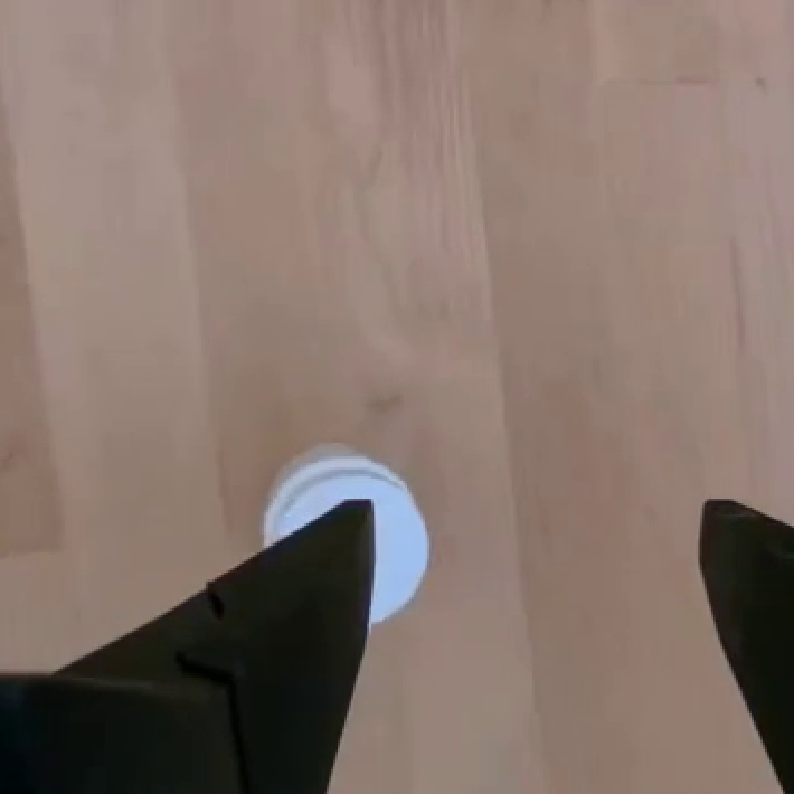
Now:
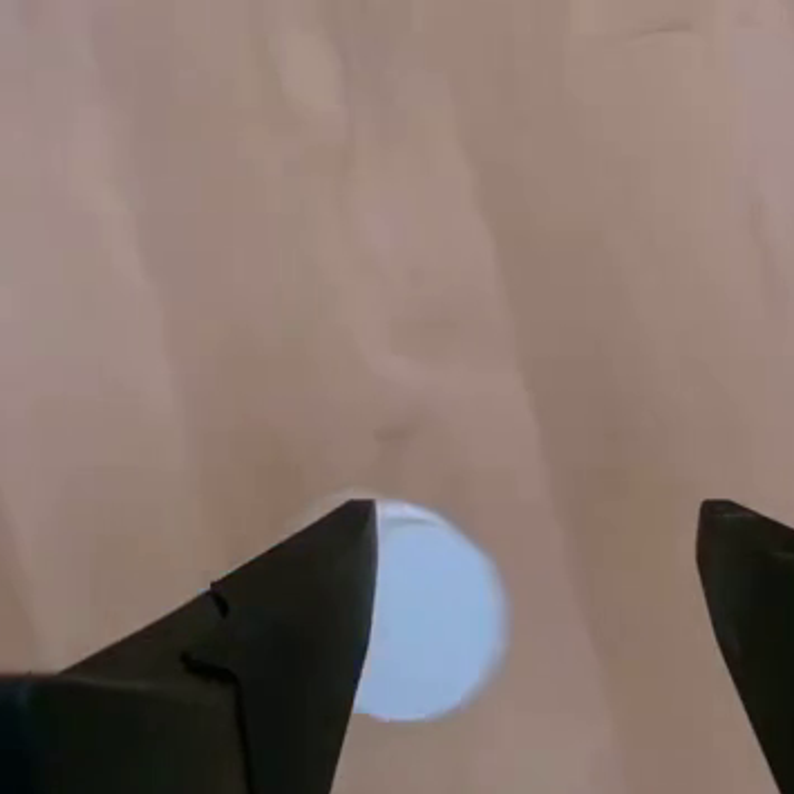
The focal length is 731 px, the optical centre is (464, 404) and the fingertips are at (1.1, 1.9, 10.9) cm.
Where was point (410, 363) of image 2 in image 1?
[402, 346]
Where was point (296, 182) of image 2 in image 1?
[327, 184]
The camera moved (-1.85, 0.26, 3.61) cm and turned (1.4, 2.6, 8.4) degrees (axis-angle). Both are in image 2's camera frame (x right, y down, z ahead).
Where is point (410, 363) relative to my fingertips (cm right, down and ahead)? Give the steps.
Same point in image 1: (402, 346)
Lens distortion: small
Without the rotation = (402, 346) rotated by (-1.4, -2.6, -8.4) degrees = (362, 376)
Shift in x = 362 − 410 = -48 px
Pixels from centre = 362 − 464 = -102 px
Depth = (focal length × move right − pixels from centre × move ahead) ÷ shift = (731 × (-1.85) − (-102) × 3.61) ÷ (-48) = (-1352.35 − (-368.22)) ÷ (-48) = -984.13 ÷ (-48) = 20.5 cm
Right of the camera = (x − centre x) × depth ÷ focal length = (410 − 464) × 20.5 ÷ 731 = -1.5 cm
Down from the camera = (y − centre y) × depth ÷ focal length = (363 − 404) × 20.5 ÷ 731 = -1.1 cm
From the fingertips = (right, down, depth) − fingertips = (-1.5, -1.1, 20.5) − (1.1, 1.9, 10.9) = (-2.6, -3.0, 9.6) cm
If I closed now, would that point be between the fingertips? no
